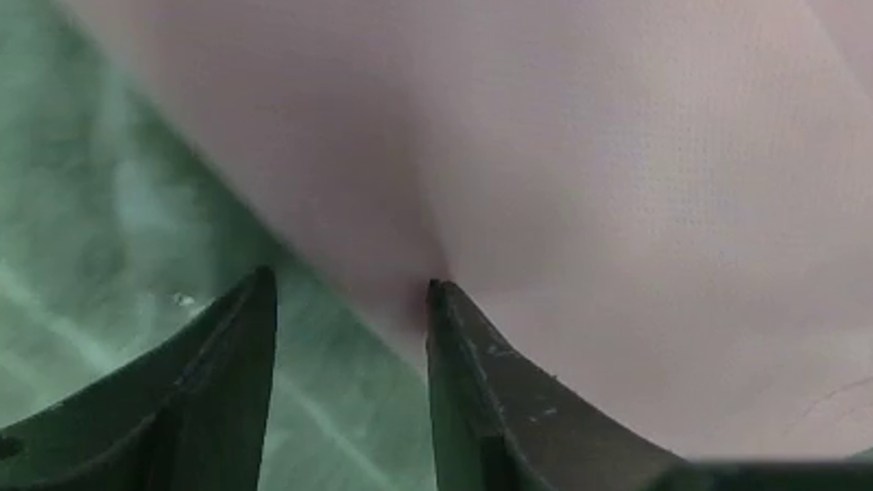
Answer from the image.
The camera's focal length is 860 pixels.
Question: does the gripper need to shift right to line up with the pink fabric at pixel (640, 5)
True or false?
Answer: true

Question: How far must the end effector move forward until its tips are level with the pink fabric at pixel (640, 5)? In cm, please. Number only.
Answer: 3.4

